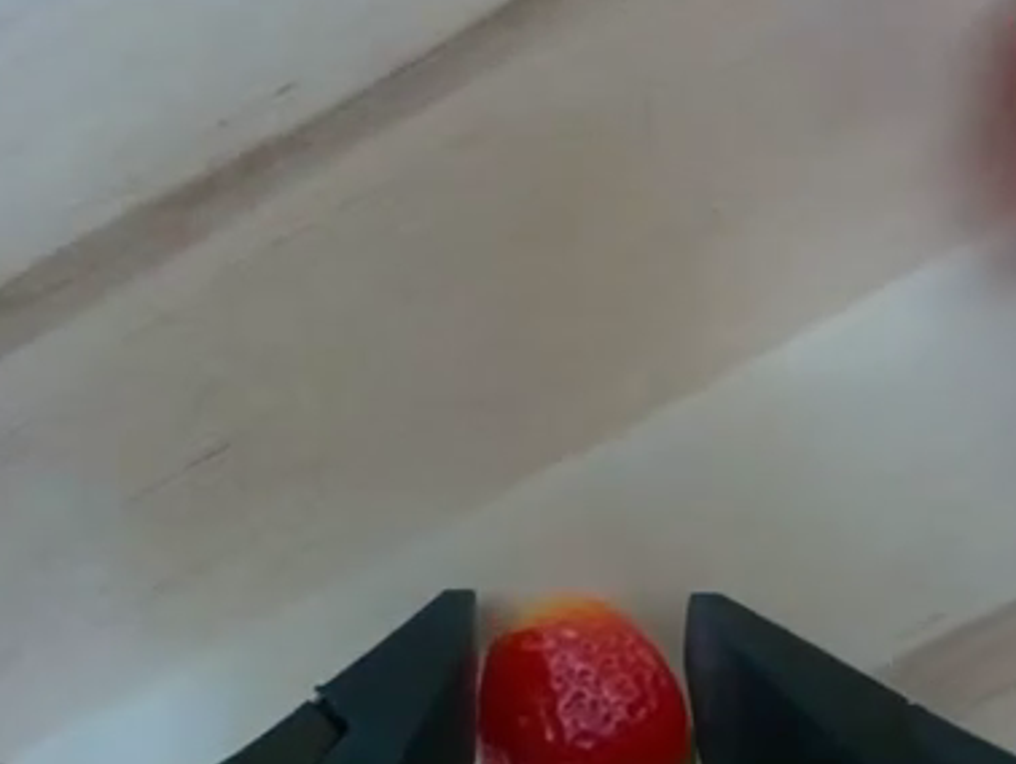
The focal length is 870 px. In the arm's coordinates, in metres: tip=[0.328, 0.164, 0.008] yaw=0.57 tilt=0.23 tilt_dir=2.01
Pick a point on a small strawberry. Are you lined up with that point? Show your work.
Small strawberry: at (576, 708)
Where the gripper would land: (585, 628)
Gap right in the image ≈ -0.002 m
Gap up in the image ≈ -0.007 m
Image right, in the arm's axes = (cos(yaw), sin(yaw)) = (cos(0.57), sin(0.57)) = (0.842, 0.540)
Image up, in the arm's axes = (-sin(yaw), cos(yaw)) = (-0.540, 0.842)
Move = gap right · image right + gap up · image up = -0.002 · (0.842, 0.540) + (-0.007) · (-0.540, 0.842) = (0.002, -0.007) m
Target = tip + move = (0.328, 0.164) + (0.002, -0.007) = (0.330, 0.157) m
Length of the move = √(0.002² + (-0.007)²) = 0.007 m
Lined up (within 0.02 m)? 0.007 < 0.02, so yes
